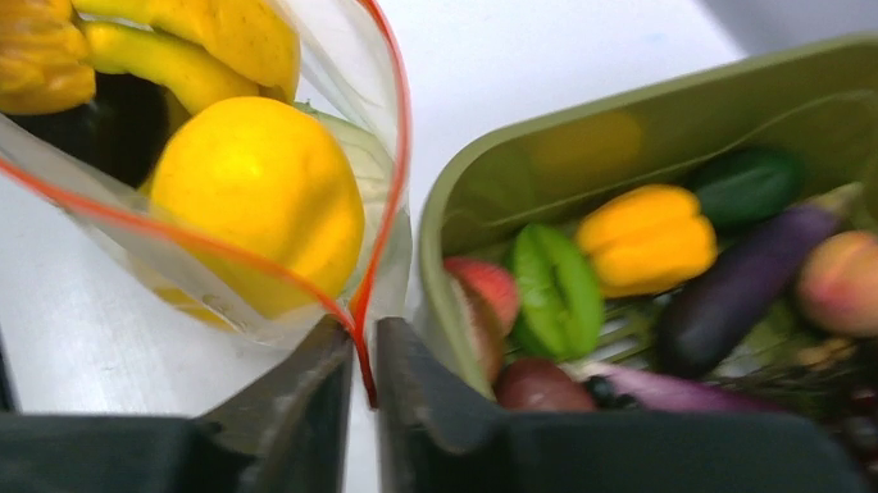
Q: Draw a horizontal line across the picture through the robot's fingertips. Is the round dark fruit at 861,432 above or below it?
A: The round dark fruit at 861,432 appears below the robot's fingertips in the picture.
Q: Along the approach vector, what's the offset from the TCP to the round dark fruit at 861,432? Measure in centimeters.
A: Close to 4.6 centimeters.
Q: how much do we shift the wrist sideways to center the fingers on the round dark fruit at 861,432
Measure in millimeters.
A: 289 millimeters right to line up with the round dark fruit at 861,432.
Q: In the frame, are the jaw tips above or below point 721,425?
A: The jaw tips appear above point 721,425 in the frame.
